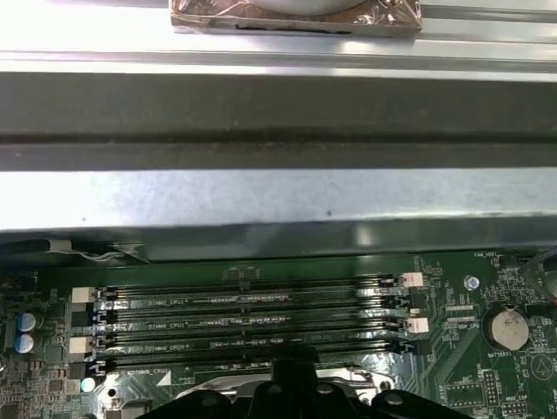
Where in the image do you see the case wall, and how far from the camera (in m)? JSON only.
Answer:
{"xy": [270, 201], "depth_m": 0.047}

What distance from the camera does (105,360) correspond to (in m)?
0.171

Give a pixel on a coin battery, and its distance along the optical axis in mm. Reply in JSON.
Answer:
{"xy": [508, 329], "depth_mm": 201}

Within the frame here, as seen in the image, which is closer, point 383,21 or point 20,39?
point 20,39

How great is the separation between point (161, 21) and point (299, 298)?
178 mm

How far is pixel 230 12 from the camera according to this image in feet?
0.765

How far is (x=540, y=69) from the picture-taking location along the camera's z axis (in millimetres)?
261

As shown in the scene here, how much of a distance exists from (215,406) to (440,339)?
14.3 cm

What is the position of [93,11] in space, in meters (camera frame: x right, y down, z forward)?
(-0.108, -0.116, 0.227)

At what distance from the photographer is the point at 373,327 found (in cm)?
19.4

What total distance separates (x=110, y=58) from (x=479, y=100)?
8.79 inches

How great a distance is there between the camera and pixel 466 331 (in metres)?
0.204

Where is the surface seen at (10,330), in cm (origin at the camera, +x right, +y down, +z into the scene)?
(-12.2, 5.5, 17.5)

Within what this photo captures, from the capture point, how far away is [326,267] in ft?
0.652

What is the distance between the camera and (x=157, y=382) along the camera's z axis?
178 mm

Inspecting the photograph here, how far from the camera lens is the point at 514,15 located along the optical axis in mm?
268

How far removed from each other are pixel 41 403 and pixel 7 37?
7.64 inches

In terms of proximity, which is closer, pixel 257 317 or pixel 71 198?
pixel 71 198

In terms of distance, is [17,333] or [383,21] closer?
[17,333]
